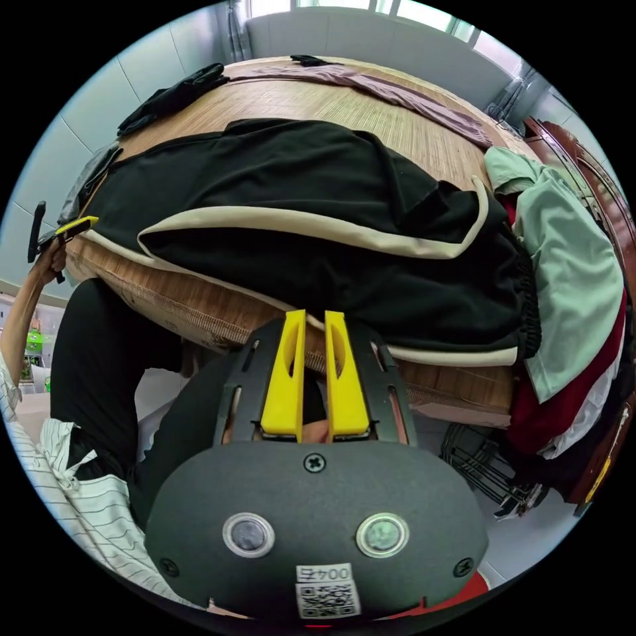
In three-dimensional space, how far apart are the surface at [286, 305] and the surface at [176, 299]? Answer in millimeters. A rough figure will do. 146
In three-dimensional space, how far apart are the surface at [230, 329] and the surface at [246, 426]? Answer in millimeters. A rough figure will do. 140
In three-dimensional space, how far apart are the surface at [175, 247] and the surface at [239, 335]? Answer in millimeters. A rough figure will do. 129
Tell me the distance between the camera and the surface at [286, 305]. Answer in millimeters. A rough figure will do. 169
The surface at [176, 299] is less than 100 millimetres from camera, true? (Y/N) N
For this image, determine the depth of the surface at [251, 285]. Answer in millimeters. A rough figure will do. 166
